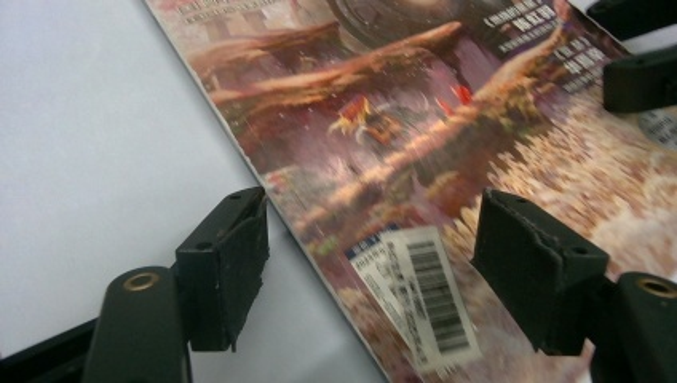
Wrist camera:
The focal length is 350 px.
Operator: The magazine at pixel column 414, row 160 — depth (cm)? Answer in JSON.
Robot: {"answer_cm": 13.1}
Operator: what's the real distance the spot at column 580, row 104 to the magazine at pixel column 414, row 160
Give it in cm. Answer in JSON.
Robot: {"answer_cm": 8.7}
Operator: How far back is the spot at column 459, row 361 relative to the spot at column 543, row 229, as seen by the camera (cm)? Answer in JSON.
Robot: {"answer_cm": 2.6}
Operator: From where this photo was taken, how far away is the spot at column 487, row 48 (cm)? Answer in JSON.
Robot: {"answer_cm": 16.5}
